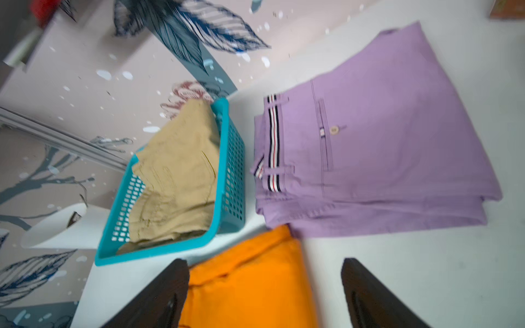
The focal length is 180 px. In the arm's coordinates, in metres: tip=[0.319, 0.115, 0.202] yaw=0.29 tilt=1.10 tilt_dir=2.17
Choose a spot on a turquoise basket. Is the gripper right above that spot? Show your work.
Turquoise basket: pixel (232, 175)
Where the gripper would land: (337, 278)
Error right in the picture ≈ -0.132 m
Error up in the picture ≈ 0.141 m
Picture right, in the arm's axes = (cos(yaw), sin(yaw)) = (cos(0.29), sin(0.29)) = (0.958, 0.286)
Picture up, in the arm's axes = (-sin(yaw), cos(yaw)) = (-0.286, 0.958)
Move = error right × picture right + error up × picture up = -0.132 × (0.958, 0.286) + 0.141 × (-0.286, 0.958) = (-0.167, 0.097) m
Target = tip + move = (0.319, 0.115) + (-0.167, 0.097) = (0.152, 0.212) m
Length of the move = √((-0.167)² + 0.097²) = 0.193 m
Lined up (within 0.02 m)? 0.193 ≥ 0.02, so no
